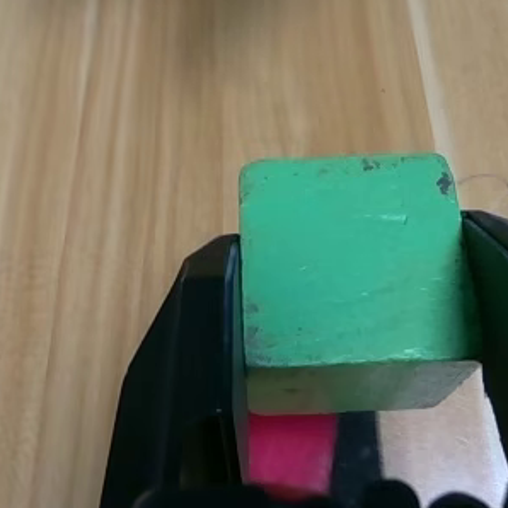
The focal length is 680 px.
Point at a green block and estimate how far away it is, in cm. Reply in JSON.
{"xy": [357, 294], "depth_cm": 12.3}
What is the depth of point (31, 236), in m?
0.240
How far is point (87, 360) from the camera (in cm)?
21.8
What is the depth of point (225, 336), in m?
0.096
